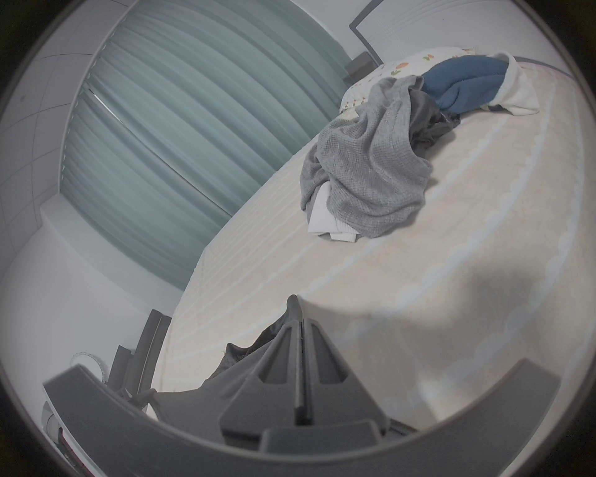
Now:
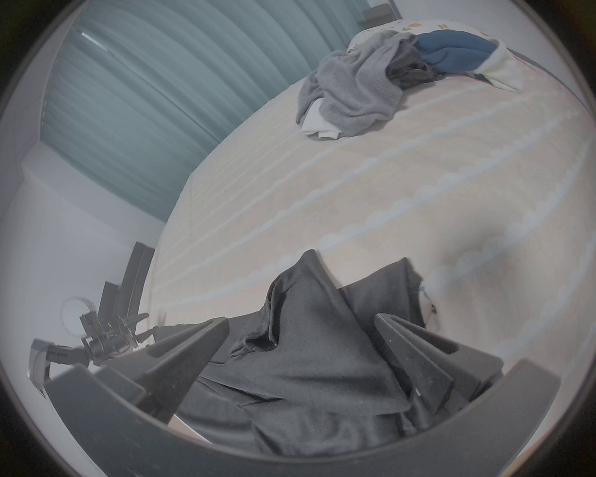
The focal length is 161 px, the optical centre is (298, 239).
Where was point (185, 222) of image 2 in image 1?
[195, 311]
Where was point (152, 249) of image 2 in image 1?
[168, 317]
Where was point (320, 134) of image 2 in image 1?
[333, 236]
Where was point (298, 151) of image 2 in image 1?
[308, 256]
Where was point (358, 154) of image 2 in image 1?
[390, 275]
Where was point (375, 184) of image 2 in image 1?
[421, 337]
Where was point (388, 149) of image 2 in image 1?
[432, 265]
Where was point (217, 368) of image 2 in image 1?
out of view
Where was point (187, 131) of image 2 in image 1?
[199, 206]
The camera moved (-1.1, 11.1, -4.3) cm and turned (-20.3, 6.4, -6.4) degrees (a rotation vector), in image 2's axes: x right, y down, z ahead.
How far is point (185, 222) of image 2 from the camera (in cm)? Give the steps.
Same point in image 1: (195, 311)
Lens distortion: too large to triangulate
Estimated depth ≈ 58.8 cm
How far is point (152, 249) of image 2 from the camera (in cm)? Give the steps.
Same point in image 1: (168, 317)
Lens distortion: too large to triangulate
Estimated depth ≈ 177.5 cm
